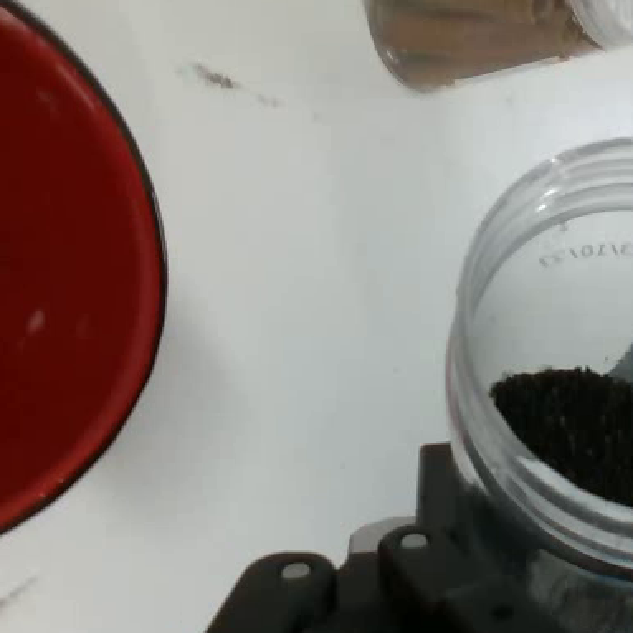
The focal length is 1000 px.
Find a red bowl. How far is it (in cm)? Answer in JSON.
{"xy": [40, 243], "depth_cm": 30.2}
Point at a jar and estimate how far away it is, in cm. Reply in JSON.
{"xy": [448, 23], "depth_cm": 42.3}
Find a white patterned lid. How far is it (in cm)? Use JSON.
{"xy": [620, 4], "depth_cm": 38.0}
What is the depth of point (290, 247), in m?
0.41
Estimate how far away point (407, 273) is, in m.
0.46
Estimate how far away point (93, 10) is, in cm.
34.8
